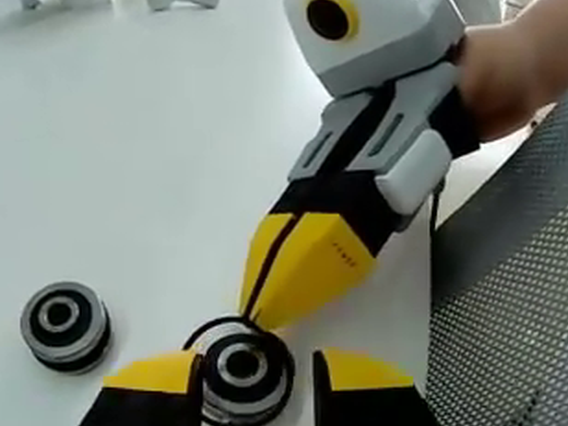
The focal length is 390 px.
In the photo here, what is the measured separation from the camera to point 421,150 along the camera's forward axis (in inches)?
5.37

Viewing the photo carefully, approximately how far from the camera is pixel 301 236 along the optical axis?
0.14 metres

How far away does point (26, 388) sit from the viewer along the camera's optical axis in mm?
137

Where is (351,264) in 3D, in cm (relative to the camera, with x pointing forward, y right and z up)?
(13.8, 2.4, -1.9)

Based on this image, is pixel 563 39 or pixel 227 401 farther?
pixel 563 39

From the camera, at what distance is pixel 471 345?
0.19 metres

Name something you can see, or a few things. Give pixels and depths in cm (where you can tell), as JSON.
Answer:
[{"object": "wheel", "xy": [242, 382], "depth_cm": 13.9}, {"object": "thin black rubber ring", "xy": [213, 332]}]

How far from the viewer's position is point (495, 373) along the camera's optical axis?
166mm

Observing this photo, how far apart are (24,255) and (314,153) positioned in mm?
176

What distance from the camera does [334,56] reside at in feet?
0.58

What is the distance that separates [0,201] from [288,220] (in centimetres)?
20.9

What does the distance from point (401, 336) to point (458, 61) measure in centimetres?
14.1

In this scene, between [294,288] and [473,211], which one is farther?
[473,211]

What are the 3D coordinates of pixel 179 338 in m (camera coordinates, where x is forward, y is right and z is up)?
(0.171, -0.048, -0.059)

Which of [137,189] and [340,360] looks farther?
[137,189]

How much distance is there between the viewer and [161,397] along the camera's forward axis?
0.278 ft

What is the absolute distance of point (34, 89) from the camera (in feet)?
1.13

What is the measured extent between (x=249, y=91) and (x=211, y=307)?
0.23 metres
